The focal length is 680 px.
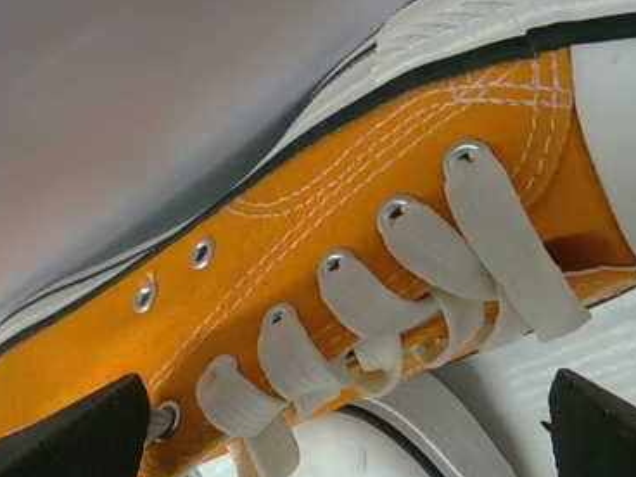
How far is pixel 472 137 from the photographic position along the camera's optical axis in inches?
5.10

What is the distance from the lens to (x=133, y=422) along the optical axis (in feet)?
0.455

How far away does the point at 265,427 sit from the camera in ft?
0.460

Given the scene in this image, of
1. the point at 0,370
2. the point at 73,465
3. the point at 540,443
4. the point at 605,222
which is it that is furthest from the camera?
the point at 540,443

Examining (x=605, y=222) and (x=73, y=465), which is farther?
(x=605, y=222)

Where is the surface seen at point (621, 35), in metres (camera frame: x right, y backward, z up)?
(0.053, -0.120, 0.036)

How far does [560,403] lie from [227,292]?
0.075 metres

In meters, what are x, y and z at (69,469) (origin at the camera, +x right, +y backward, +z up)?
(-0.040, -0.108, -0.037)

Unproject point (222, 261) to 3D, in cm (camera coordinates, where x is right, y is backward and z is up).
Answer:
(-2.1, -15.4, -0.6)

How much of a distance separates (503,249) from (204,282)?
0.221ft

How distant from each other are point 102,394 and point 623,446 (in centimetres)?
9.4

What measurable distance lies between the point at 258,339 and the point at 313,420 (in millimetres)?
76

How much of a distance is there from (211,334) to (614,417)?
0.083 metres

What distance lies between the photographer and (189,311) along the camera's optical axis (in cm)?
15.4

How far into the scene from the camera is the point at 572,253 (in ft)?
0.454

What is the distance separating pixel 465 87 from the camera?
13.1 centimetres

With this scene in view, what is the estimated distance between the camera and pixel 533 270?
13.0cm

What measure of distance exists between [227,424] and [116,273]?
63mm

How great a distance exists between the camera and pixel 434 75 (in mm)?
135

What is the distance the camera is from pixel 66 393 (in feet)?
0.563

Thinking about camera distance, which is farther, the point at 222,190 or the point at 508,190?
the point at 222,190

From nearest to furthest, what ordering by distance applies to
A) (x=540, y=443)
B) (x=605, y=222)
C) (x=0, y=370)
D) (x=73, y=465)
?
(x=73, y=465), (x=605, y=222), (x=0, y=370), (x=540, y=443)

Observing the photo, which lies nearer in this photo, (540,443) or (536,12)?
(536,12)
